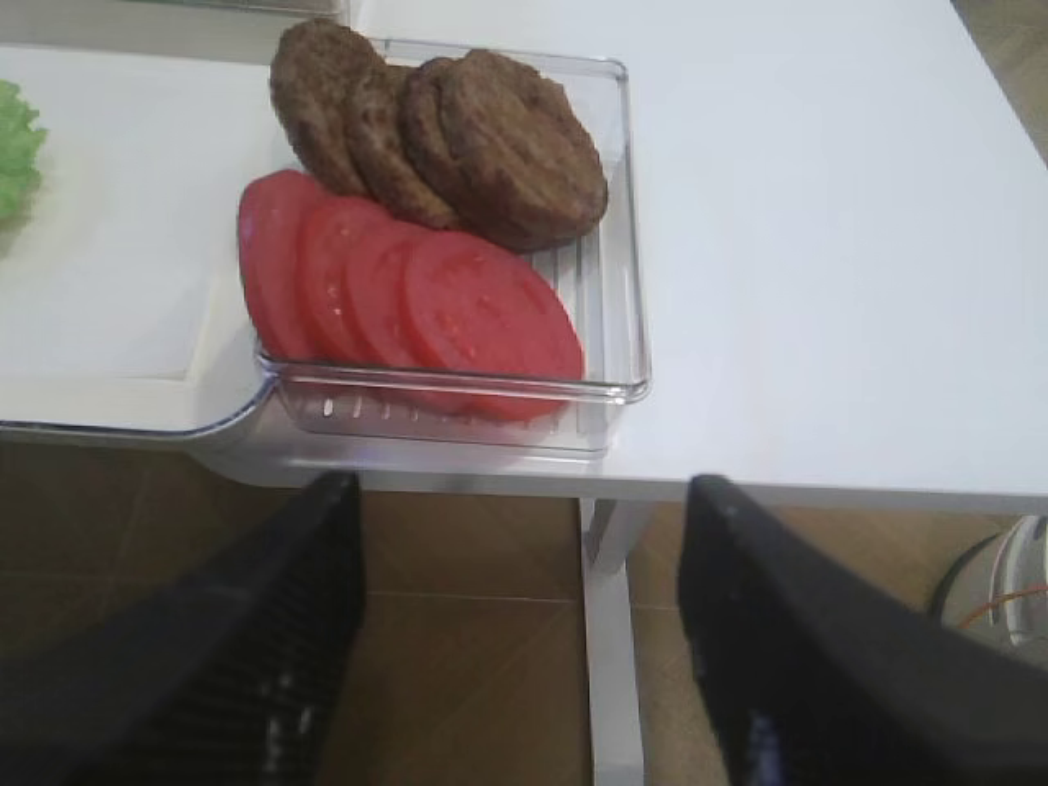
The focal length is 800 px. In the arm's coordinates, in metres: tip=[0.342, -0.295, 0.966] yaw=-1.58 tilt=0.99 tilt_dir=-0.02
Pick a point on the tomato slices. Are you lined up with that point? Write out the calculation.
Tomato slices: at (410, 293)
Spot straight below the gripper: (516, 732)
Error right in the image: about -0.038 m
Error up in the image: about 0.132 m
Image right, in the arm's axes = (cos(yaw), sin(yaw)) = (cos(-1.58), sin(-1.58)) = (-0.009, -1.000)
Image up, in the arm's axes = (-sin(yaw), cos(yaw)) = (1.000, -0.009)
Move = error right * image right + error up * image up = -0.038 * (-0.009, -1.000) + 0.132 * (1.000, -0.009) = (0.132, 0.037) m
New position = tip + move = (0.342, -0.295) + (0.132, 0.037) = (0.474, -0.258) m
Distance to move = sqrt(0.132^2 + 0.037^2) = 0.137 m
Lined up (within 0.02 m)? 0.137 >= 0.02, so no
